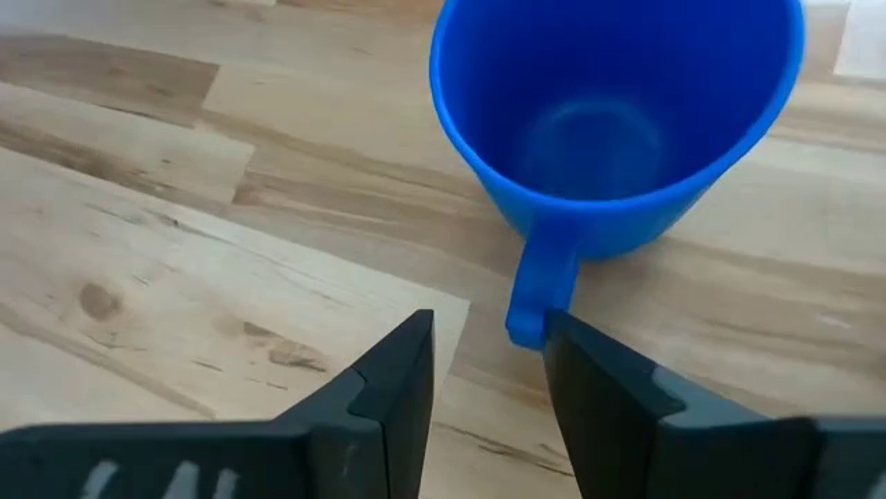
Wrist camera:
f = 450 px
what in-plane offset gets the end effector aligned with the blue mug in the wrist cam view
5 cm right, then 5 cm up
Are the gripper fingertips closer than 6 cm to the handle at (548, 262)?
Yes
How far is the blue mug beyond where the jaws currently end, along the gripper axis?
10 cm
